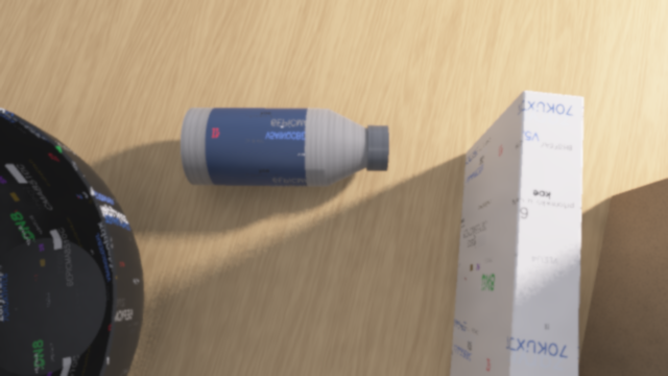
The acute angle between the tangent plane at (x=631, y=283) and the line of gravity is 0 degrees.
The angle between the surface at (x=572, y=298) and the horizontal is 0 degrees.
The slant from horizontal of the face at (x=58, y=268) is 0 degrees.
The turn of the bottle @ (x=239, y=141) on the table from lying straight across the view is 1 degree.
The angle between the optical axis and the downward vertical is 12 degrees.
